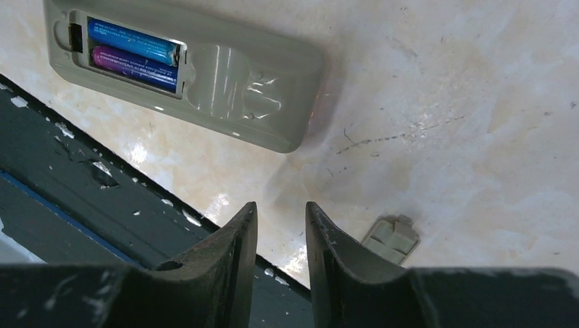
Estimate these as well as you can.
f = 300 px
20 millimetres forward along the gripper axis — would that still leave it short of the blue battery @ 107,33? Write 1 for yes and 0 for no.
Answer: 1
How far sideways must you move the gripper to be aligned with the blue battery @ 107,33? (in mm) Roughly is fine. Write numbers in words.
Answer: seventy-five millimetres to the left
